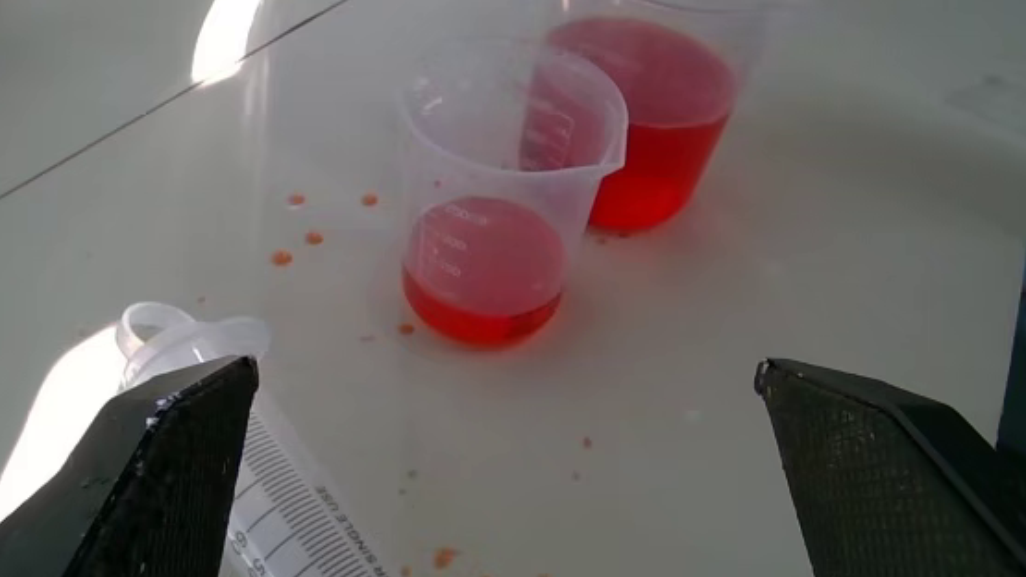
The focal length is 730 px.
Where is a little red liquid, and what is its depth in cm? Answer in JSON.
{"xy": [485, 257], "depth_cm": 25.2}
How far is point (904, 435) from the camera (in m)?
0.07
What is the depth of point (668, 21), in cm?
26.5
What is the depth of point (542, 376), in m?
0.28
